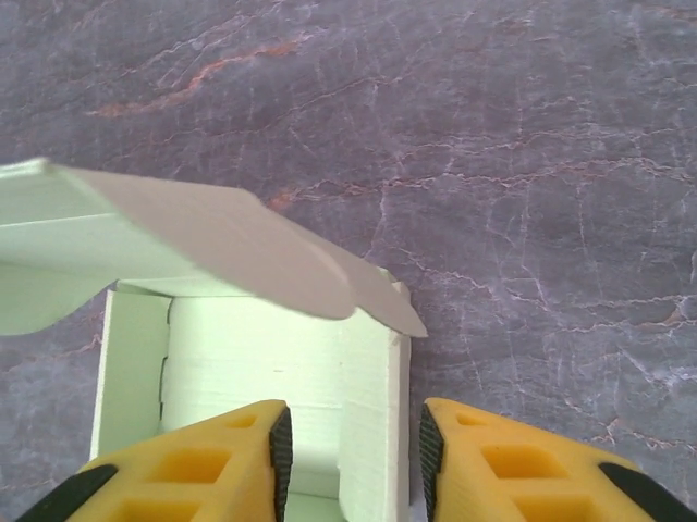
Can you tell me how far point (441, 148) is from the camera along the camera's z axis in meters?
0.22

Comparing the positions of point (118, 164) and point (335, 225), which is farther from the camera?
point (118, 164)

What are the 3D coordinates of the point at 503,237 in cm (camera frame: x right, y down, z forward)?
(7.1, -0.9, 20.0)

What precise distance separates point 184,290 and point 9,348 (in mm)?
164

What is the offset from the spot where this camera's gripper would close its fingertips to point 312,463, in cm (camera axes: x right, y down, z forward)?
(-2.1, 6.7, 11.7)

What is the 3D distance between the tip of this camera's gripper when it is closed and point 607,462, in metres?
0.05

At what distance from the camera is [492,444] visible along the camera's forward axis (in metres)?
0.07

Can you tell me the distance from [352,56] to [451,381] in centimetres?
18.7

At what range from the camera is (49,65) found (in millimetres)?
338

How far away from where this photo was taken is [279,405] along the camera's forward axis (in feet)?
0.28

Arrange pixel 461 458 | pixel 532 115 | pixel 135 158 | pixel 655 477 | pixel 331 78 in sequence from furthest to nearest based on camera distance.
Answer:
pixel 135 158 > pixel 331 78 > pixel 532 115 > pixel 655 477 > pixel 461 458

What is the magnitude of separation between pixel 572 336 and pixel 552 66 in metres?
0.13

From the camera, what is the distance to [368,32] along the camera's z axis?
0.24 m

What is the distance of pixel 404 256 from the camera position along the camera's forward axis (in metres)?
0.21

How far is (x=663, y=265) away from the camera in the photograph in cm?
17.7

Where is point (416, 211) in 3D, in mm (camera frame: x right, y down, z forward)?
(32, -23, 217)

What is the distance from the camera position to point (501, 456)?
69mm

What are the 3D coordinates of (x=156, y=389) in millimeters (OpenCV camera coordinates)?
(-112, 75, 241)

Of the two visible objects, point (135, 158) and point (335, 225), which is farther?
point (135, 158)

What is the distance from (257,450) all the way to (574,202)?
17.9 centimetres

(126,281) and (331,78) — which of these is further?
(331,78)

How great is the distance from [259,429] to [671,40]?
0.774ft

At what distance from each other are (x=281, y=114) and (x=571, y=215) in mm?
169

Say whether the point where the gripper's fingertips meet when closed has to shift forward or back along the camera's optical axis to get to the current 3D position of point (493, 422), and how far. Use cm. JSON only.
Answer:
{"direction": "back", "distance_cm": 1.7}

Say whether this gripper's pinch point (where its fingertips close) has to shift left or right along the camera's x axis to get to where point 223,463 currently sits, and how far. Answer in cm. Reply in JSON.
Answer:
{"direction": "left", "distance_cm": 2.1}

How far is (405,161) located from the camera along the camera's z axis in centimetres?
22.3

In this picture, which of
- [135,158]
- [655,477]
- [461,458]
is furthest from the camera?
[135,158]
